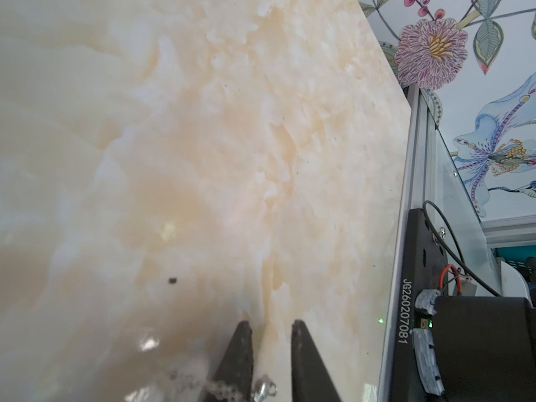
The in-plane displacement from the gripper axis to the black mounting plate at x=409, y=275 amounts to 10.3 cm right and 6.4 cm down.
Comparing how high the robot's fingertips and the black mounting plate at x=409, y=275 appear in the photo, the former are lower.
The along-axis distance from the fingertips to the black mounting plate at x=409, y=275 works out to 9.2 cm.
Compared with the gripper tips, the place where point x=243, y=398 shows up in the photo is lower.
